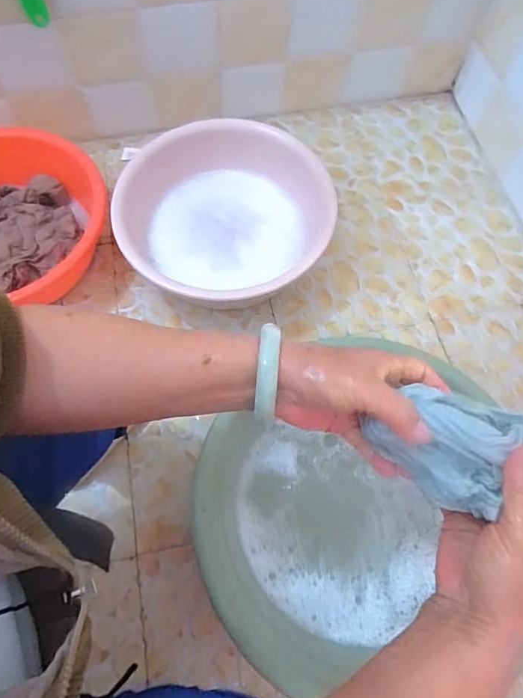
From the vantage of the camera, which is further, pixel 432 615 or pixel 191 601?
pixel 191 601

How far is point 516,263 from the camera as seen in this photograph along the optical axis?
0.97m

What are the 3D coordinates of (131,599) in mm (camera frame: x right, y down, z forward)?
(-203, 371, 736)

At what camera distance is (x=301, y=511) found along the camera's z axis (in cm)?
74.9

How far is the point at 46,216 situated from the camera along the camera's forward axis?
0.90m

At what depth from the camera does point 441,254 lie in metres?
0.98

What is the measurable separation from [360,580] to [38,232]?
84.2cm

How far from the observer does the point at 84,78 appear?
0.92 meters

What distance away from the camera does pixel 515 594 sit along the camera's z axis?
0.30m

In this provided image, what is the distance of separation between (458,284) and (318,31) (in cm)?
60.2

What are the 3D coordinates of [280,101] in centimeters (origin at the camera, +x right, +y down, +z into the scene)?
(3.9, -61.1, 108.2)

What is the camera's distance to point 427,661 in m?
0.31

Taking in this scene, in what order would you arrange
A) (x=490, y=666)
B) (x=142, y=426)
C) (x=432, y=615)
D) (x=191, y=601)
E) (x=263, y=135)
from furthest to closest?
1. (x=263, y=135)
2. (x=142, y=426)
3. (x=191, y=601)
4. (x=432, y=615)
5. (x=490, y=666)

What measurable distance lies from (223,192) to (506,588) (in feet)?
2.75

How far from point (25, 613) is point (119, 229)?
0.60 m

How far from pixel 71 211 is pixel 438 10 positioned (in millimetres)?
860

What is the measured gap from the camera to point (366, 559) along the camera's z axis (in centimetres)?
74.0

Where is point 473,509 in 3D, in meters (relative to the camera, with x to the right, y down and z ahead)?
(0.144, 0.106, 0.341)

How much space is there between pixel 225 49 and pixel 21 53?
1.324 feet

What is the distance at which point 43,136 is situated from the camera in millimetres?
881

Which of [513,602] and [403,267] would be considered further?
[403,267]

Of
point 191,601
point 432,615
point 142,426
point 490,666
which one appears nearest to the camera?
point 490,666
